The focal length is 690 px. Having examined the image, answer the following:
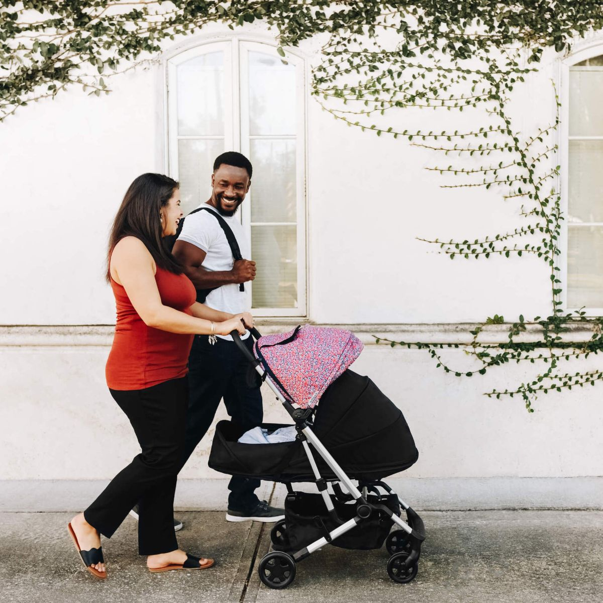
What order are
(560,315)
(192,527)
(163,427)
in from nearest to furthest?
(163,427)
(192,527)
(560,315)

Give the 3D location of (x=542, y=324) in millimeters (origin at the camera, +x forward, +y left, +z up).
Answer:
(4758, -1663, -161)

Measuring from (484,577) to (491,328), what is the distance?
1.87 metres

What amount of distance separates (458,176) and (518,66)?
0.83 metres

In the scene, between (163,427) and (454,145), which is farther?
(454,145)

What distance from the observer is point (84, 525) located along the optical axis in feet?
11.0

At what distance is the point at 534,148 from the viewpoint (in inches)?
186

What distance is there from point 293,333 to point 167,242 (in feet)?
3.21

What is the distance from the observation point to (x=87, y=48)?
4676 millimetres

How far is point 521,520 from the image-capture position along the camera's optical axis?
4.10 meters

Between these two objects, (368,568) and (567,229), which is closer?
(368,568)

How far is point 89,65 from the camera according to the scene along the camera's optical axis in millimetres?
4715

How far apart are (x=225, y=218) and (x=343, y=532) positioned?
1836 millimetres

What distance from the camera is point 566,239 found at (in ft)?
16.1

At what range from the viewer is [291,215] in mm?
4949

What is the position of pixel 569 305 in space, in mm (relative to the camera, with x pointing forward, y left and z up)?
(4934, -1911, -30)

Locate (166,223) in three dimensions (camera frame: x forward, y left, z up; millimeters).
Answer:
(3365, 657, 381)

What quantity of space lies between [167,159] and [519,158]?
245 cm

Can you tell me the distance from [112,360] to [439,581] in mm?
1905

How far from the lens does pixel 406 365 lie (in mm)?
4773

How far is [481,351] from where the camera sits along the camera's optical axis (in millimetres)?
4766

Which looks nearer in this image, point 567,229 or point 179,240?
point 179,240

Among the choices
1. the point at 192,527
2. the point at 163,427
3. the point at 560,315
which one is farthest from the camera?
the point at 560,315
